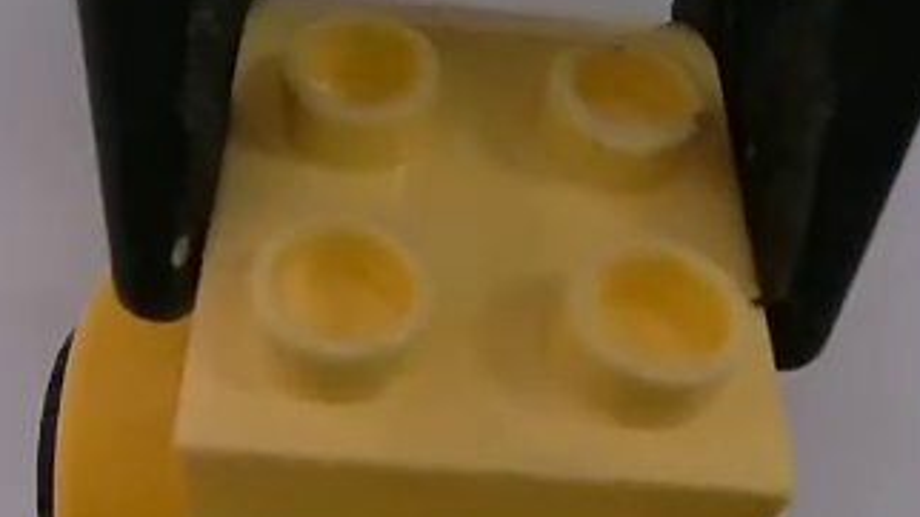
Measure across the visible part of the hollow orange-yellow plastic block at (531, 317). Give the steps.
Actual size ≈ 3.2 cm
Edge pixels: (197, 291), (767, 336)
Size in pixels = √((767 - 197)² + (336 - 291)²) = 572 px
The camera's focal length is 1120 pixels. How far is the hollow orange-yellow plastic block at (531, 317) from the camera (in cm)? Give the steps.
Depth = focal length · actual size / size in pixels = 1120 · 3.2 / 572 = 6.3 cm
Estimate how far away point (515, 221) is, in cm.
6.6
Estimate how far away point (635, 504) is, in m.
0.06
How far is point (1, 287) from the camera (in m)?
0.14
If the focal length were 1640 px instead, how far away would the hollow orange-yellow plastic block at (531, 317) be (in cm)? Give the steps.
Depth = focal length · actual size / size in pixels = 1640 · 3.2 / 572 = 9.2 cm
